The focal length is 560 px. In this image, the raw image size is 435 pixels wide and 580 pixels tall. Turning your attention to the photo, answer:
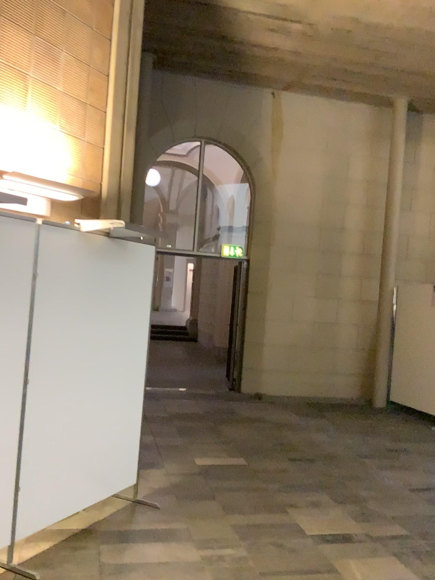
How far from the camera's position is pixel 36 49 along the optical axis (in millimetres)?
3381

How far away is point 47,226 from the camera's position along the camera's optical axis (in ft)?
10.7

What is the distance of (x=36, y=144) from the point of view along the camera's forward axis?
11.2 ft

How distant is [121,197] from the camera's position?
4159 mm

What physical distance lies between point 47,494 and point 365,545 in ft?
6.76

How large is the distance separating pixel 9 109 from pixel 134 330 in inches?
64.9

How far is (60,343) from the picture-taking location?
11.1 ft

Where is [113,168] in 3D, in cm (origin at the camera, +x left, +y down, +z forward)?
(75, -88, 406)

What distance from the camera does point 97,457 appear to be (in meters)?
3.82

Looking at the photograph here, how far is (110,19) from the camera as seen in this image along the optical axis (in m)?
3.96

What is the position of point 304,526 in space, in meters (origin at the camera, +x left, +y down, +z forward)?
(-0.60, 1.64, 3.89)

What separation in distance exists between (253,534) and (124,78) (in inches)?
129

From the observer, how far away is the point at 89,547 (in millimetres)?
3417

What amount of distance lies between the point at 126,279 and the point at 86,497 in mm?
1474

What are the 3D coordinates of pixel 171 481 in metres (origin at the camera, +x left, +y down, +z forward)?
(0.37, 1.54, 4.54)

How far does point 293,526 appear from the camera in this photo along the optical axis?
388cm

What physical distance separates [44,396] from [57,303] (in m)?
0.55
